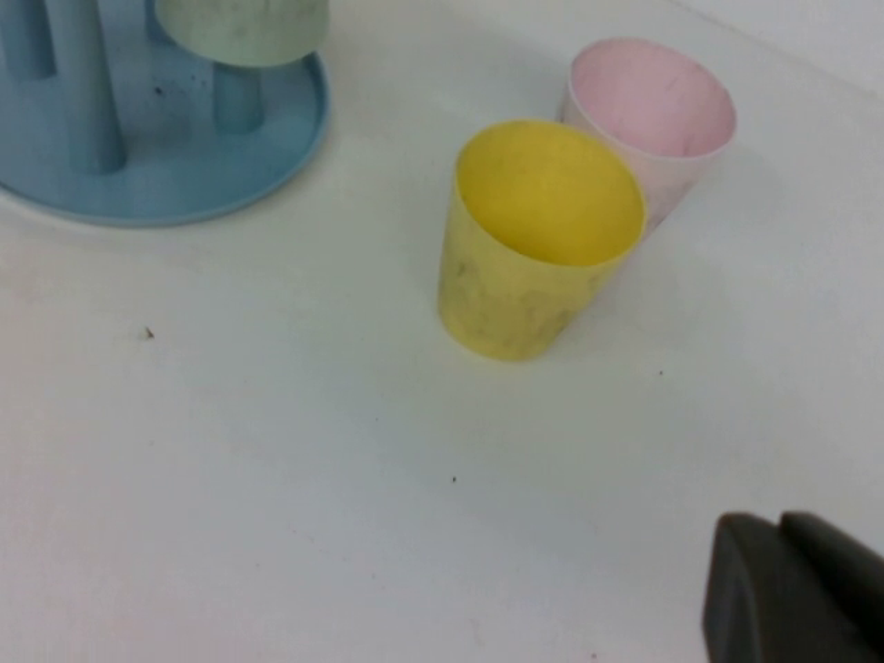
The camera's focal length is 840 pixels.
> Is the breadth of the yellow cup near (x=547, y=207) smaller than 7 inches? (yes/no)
yes
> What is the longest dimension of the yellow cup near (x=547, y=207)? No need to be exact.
around 4 inches
